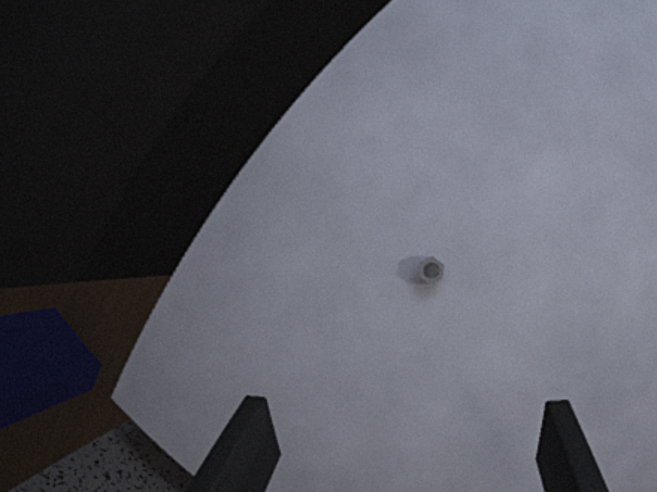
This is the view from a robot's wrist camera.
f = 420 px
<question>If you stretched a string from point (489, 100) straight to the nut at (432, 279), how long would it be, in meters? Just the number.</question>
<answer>0.134</answer>
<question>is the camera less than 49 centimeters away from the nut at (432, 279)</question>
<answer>Yes</answer>
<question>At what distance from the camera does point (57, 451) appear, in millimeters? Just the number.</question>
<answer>1391</answer>
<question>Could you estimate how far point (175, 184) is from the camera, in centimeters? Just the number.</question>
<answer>53.2</answer>
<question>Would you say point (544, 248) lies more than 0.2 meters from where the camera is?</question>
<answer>Yes</answer>
